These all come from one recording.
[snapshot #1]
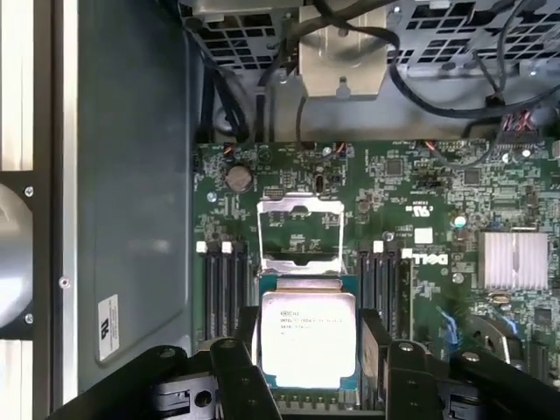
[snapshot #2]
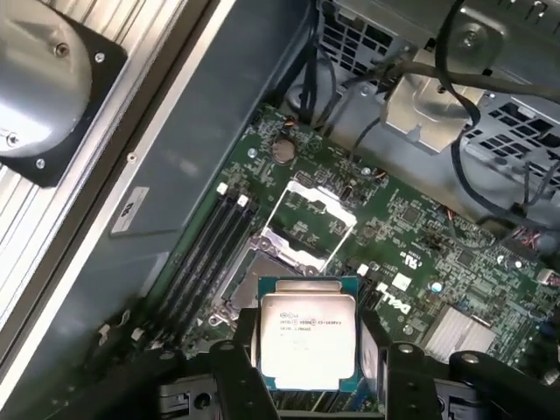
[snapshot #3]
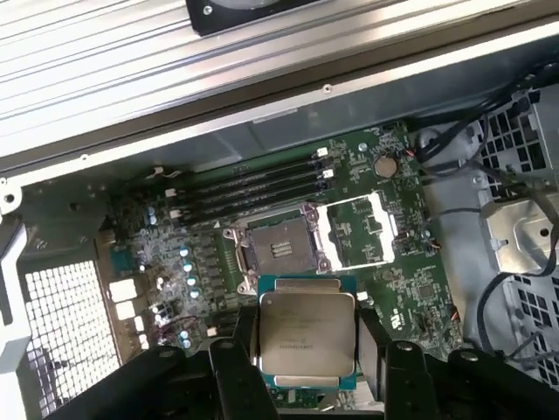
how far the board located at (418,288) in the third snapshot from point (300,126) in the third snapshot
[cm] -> About 18.8 cm.
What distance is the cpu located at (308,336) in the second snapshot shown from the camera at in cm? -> About 15.3 cm.
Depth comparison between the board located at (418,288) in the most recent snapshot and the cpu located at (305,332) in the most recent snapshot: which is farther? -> The more distant is the board.
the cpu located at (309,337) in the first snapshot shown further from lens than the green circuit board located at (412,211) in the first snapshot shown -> nope
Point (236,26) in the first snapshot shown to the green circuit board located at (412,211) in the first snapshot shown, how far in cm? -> Roughly 18.4 cm.
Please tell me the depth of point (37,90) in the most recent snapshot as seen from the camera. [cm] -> 36.8 cm or so.
